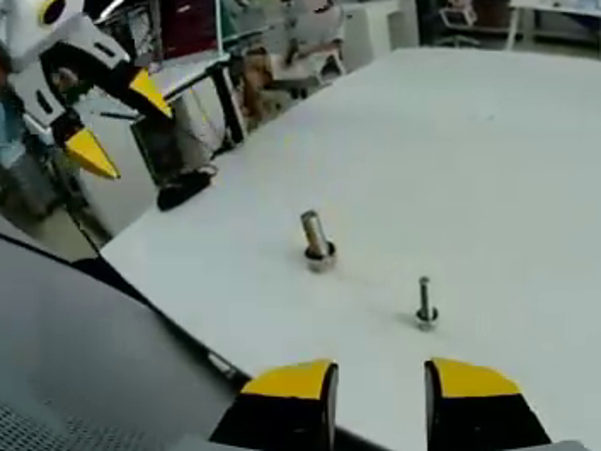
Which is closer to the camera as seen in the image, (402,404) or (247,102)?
(402,404)

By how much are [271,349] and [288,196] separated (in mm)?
267

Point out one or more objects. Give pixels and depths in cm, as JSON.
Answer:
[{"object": "thick stud", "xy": [317, 239], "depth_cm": 38.9}]

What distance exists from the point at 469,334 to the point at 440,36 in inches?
193.73

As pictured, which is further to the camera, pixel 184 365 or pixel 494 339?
pixel 184 365

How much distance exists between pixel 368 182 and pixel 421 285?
0.878 feet

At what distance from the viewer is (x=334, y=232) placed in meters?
0.448

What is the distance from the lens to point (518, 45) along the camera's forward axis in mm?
3746

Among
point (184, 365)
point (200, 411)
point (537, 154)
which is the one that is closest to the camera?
point (200, 411)

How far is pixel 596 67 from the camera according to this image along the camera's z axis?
70.7cm

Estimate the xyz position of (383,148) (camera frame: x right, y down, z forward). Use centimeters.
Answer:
(13.9, -12.9, 58.7)

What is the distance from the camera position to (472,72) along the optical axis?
828 mm

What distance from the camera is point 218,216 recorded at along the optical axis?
55.4 centimetres

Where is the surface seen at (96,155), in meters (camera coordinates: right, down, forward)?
(-0.154, -0.048, 0.235)

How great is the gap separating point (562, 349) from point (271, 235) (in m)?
0.365

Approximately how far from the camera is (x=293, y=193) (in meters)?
0.549

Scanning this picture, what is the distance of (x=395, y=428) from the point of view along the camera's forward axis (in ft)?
0.781

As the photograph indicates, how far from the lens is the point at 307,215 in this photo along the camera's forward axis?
0.380 m
